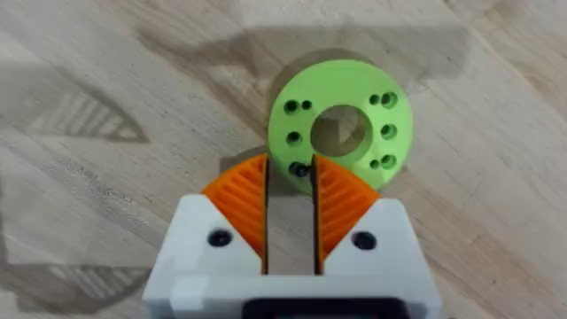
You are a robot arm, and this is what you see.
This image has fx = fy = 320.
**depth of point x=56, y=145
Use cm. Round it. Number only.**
21

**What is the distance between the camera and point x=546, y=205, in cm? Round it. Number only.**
24

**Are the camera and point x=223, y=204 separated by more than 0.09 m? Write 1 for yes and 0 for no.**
1

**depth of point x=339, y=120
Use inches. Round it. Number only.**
9

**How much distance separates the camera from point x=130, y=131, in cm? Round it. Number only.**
21

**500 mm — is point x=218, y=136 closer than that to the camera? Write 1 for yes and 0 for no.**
1

